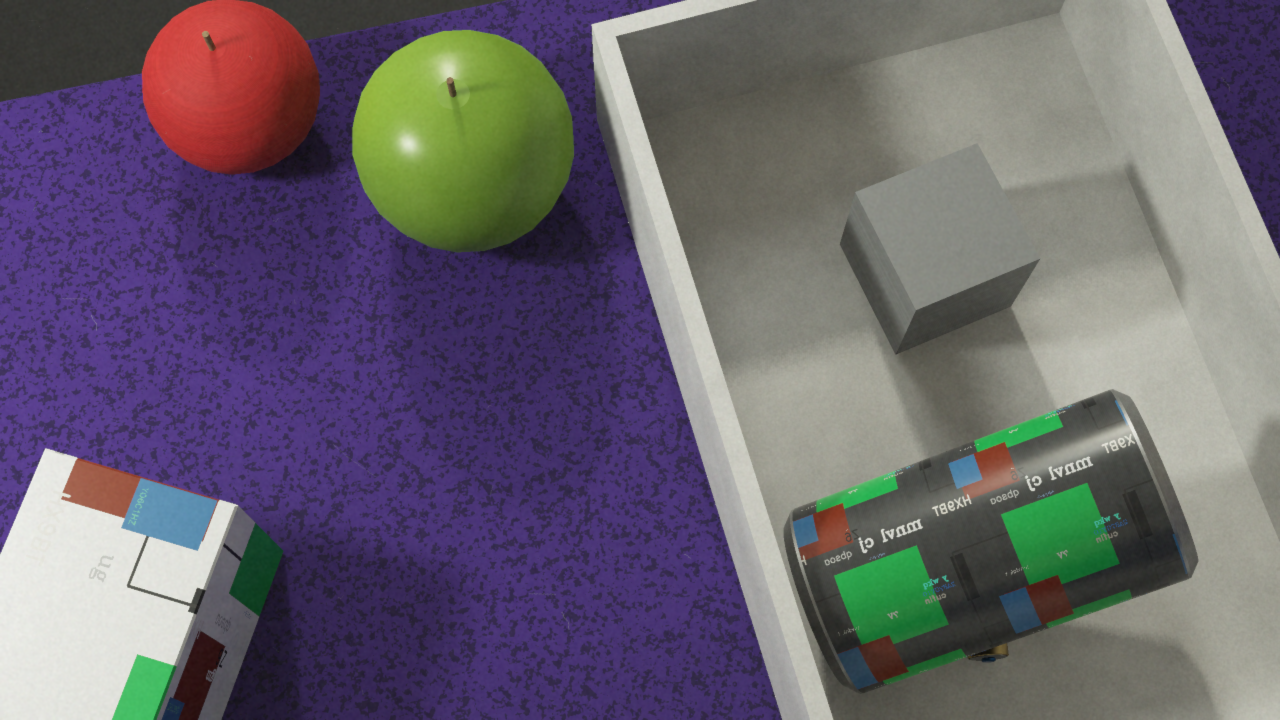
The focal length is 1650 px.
Question: the depth at the can at pixel (988, 543)?
(A) 52cm (B) 112cm (C) 76cm (D) 35cm
Answer: A

Question: Under 39cm from the camera, the point at (1192, 22)?
(A) Yes (B) No
Answer: B

Question: Estimate how far from the lens the cube at pixel (937, 248) is.
(A) 59cm (B) 82cm
Answer: A

Question: Give me the range from the camera to the point at (663, 34).
(A) 14cm (B) 59cm (C) 37cm (D) 23cm
Answer: B

Question: What is the direct line distance between the point at (729, 470) and the cube at pixel (937, 248)?
(A) 24cm (B) 49cm (C) 6cm (D) 12cm
Answer: D

Question: Estimate depth: the point at (951, 106).
(A) 134cm (B) 66cm (C) 275cm
Answer: B

